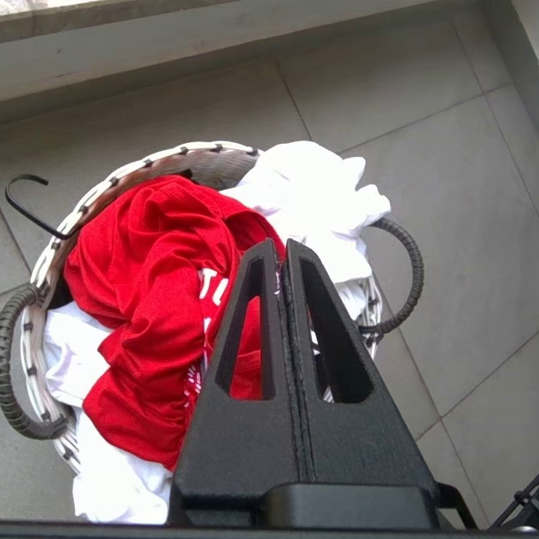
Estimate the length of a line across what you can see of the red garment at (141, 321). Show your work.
True size: about 22.3 cm
Edge pixels: (91, 419), (210, 188)
Size in the image = sqrt((210 - 91)^2 + (419 - 188)^2) = 260 px
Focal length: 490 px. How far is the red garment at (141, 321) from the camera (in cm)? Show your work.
Depth = focal length * true size / size in the image = 490 * 22.3 / 260 = 42.0 cm
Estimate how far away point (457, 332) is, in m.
1.089
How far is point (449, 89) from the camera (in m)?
1.155
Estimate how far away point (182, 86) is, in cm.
87.9
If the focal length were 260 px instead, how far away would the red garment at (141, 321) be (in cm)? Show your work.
Depth = focal length * true size / size in the image = 260 * 22.3 / 260 = 22.3 cm
